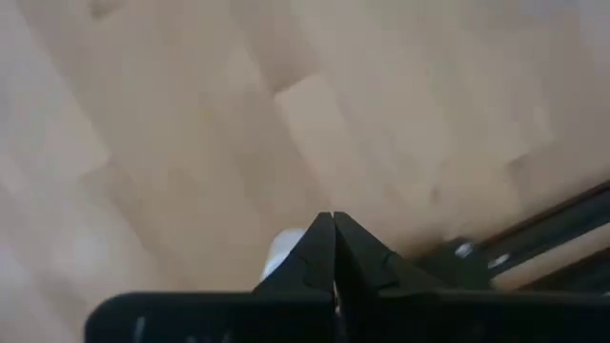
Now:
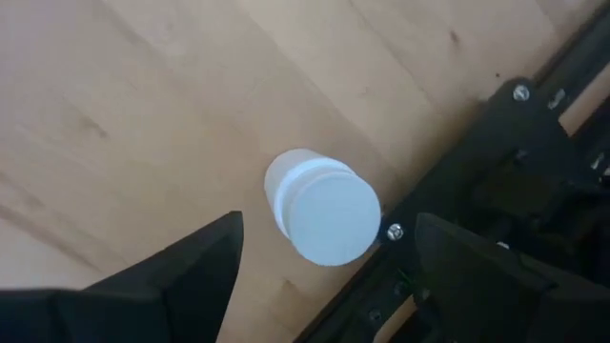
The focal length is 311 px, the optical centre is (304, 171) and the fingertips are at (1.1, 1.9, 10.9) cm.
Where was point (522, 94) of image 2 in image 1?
[463, 253]
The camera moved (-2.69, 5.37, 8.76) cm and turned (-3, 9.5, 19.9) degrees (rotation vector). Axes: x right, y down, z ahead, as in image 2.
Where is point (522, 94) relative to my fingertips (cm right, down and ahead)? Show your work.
Same point in image 1: (463, 253)
Lens distortion: small
Without the rotation = (463, 253) rotated by (3, -9.5, -19.9) degrees = (416, 185)
Parallax in x = 416 − 522 = -106 px
Pixels from centre = 416 − 304 = 112 px
Depth = (focal length × move right − pixels from centre × move ahead) / parallax = (311 × (-2.69) − 112 × 8.76) / (-106) = (-836.59 − 981.12) / (-106) = -1817.71 / (-106) = 17.1 cm
Right of the camera = (x − centre x) × depth / focal length = (522 − 304) × 17.1 / 311 = 12.0 cm
Down from the camera = (y − centre y) × depth / focal length = (94 − 171) × 17.1 / 311 = -4.2 cm
From the fingertips = (right, down, depth) − fingertips = (12.0, -4.2, 17.1) − (1.1, 1.9, 10.9) = (10.9, -6.1, 6.2) cm
Is that point where the fingertips would close? no
